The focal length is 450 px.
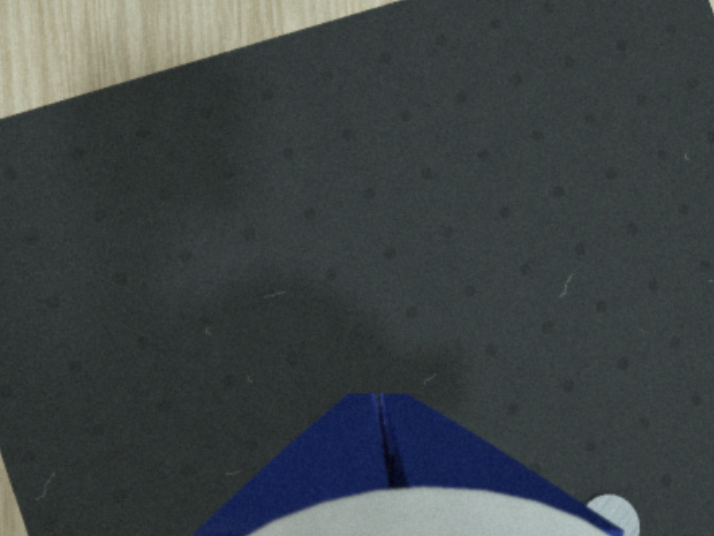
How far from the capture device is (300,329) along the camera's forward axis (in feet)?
0.51

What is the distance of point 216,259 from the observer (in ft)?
0.50

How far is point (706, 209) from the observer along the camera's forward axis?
178 mm

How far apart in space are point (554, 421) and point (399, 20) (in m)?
0.16

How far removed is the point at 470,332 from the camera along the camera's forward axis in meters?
0.16

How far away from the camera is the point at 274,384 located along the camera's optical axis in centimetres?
15.4

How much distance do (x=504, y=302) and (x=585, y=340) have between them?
1.34 inches

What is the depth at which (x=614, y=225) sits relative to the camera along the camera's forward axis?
0.17m

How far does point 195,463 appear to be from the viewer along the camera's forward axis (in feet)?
0.49

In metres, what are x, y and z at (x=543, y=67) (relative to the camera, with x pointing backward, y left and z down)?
(-0.171, -0.071, -0.076)

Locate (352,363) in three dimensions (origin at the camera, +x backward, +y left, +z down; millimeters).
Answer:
(-158, 2, 33)

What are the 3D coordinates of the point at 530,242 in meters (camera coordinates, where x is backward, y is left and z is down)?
(-0.168, -0.064, -0.010)

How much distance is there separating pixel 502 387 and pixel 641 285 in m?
0.07

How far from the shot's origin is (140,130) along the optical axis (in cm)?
15.0

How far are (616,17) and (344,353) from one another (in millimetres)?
166

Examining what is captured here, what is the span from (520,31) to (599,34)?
0.03 metres

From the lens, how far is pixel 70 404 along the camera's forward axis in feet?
0.47
